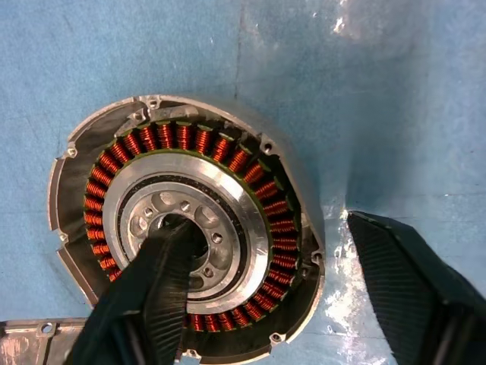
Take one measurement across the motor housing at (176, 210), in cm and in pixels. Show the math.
True size ≈ 9.8 cm
Edge pixels: (66, 150), (322, 289)
Apparent size = √((322 − 66)² + (289 − 150)²) = 291 px
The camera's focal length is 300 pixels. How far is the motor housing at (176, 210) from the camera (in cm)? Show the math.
Distance from the camera = focal length × true size / apparent size = 300 × 9.8 / 291 = 10.1 cm
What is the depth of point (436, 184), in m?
0.103
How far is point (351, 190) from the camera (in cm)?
11.2
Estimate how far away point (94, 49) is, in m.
0.125
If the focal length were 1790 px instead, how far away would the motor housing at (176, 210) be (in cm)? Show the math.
Distance from the camera = focal length × true size / apparent size = 1790 × 9.8 / 291 = 60.3 cm
